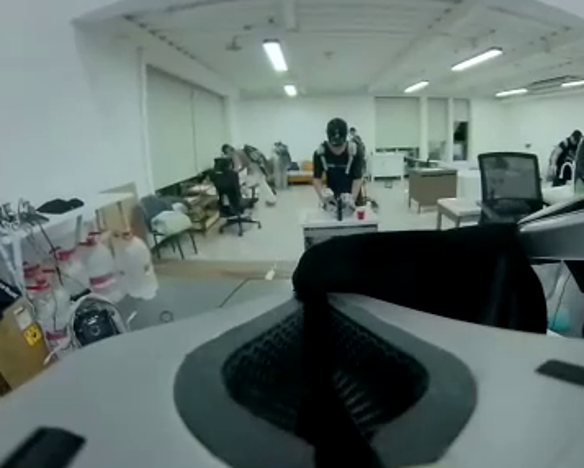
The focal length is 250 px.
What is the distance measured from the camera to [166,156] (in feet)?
11.435

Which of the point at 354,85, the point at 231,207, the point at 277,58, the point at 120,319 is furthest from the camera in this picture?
the point at 354,85

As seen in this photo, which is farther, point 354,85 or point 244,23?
point 354,85

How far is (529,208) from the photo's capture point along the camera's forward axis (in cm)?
134.4

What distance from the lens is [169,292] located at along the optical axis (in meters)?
1.938

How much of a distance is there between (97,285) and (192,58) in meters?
3.715

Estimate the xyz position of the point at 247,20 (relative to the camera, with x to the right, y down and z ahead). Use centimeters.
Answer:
(-60.3, -250.7, 225.6)

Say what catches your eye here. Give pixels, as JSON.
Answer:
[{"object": "bag", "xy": [442, 272]}]

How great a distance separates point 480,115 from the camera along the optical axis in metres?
4.218

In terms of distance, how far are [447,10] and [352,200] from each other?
2.585 meters

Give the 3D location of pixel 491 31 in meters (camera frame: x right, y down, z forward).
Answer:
(2.835, -2.688, 2.060)

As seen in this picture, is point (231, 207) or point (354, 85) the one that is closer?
point (231, 207)

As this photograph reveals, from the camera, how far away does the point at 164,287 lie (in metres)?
1.996

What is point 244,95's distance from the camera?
480.7 cm

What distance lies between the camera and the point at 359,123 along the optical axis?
190.98 inches

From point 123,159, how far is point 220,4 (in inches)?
79.46

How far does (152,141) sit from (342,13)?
305.0cm

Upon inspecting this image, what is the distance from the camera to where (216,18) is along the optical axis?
2153 millimetres
